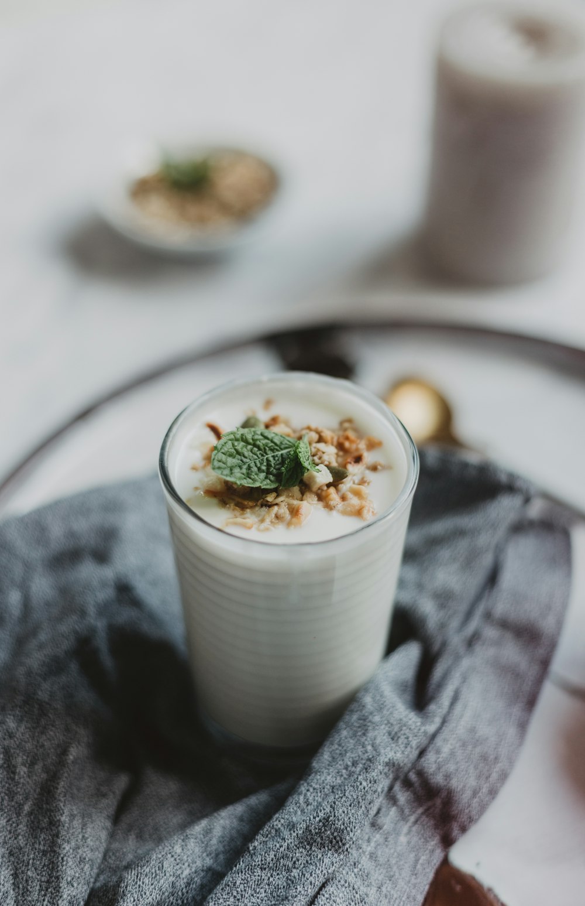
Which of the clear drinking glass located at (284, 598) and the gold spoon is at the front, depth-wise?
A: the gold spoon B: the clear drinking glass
B: the clear drinking glass
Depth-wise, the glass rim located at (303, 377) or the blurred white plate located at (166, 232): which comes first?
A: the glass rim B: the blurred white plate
A: the glass rim
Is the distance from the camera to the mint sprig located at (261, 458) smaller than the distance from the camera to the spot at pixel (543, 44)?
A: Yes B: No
A: Yes
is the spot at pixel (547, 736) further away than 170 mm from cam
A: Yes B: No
A: Yes
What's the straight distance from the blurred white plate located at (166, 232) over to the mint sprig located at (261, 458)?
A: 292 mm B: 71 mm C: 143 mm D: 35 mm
A: 292 mm
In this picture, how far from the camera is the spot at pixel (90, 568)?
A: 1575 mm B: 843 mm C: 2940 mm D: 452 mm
D: 452 mm
